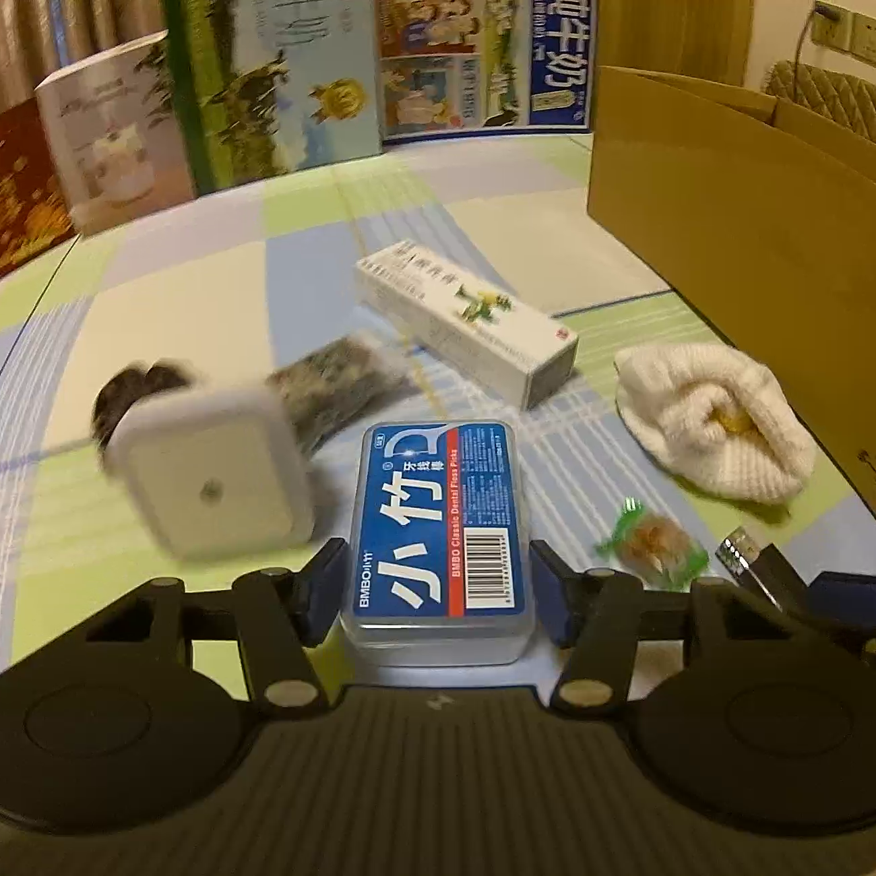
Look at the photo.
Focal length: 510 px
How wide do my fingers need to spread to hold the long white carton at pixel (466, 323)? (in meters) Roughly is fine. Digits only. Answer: 0.05
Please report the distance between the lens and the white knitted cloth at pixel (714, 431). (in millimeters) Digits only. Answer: 173
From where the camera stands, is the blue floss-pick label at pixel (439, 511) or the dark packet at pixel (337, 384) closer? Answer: blue floss-pick label
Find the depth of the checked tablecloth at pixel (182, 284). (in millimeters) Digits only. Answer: 316
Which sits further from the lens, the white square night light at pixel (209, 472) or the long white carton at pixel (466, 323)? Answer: long white carton
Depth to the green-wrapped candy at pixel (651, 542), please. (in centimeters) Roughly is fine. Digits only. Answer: 16
